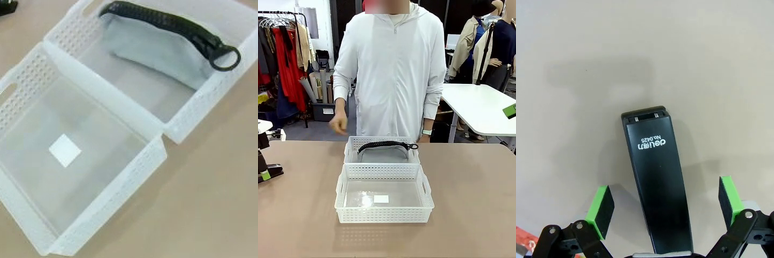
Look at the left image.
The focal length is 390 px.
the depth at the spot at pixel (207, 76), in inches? 21.4
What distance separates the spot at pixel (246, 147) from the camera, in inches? 19.6
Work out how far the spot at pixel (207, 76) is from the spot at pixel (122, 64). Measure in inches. 6.1
